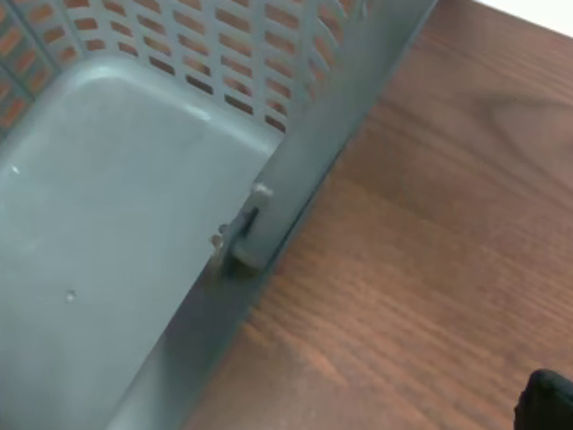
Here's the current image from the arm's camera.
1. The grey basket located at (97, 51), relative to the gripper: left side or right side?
left
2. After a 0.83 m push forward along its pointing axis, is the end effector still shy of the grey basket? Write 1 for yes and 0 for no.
0
